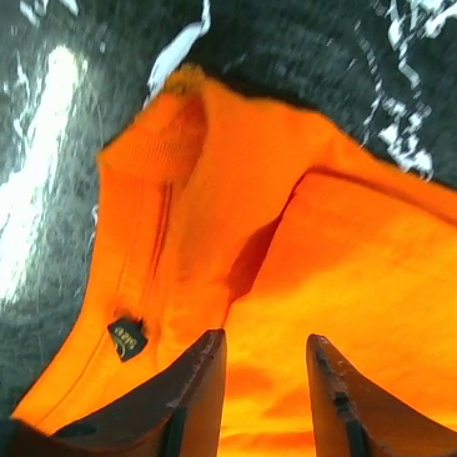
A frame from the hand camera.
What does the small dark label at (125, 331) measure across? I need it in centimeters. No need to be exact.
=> 1 cm
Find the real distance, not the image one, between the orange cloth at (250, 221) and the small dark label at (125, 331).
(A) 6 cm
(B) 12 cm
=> A
